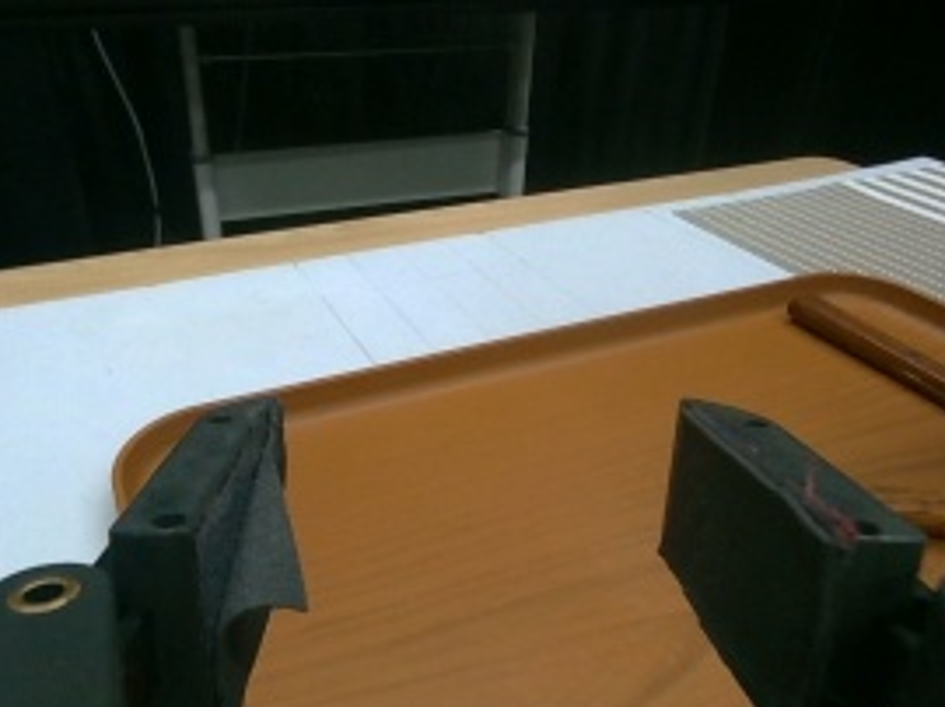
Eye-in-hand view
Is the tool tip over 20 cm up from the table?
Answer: No.
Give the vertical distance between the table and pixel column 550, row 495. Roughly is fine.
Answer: It's 0 cm up.
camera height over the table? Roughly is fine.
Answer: It's 16 cm up.
